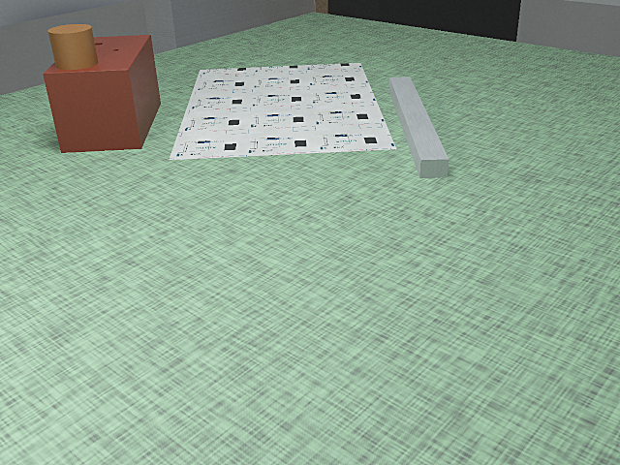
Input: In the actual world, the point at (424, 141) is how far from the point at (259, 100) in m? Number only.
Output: 0.241
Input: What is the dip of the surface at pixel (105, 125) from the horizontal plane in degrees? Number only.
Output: 90
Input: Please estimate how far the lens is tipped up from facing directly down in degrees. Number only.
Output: 61
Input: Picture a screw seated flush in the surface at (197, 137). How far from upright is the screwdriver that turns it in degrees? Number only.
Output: 0
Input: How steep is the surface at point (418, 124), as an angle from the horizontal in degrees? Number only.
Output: 0
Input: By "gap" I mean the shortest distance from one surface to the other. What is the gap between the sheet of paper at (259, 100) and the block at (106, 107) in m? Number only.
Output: 0.030
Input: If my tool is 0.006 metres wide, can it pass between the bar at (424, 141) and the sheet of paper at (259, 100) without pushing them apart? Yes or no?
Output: yes
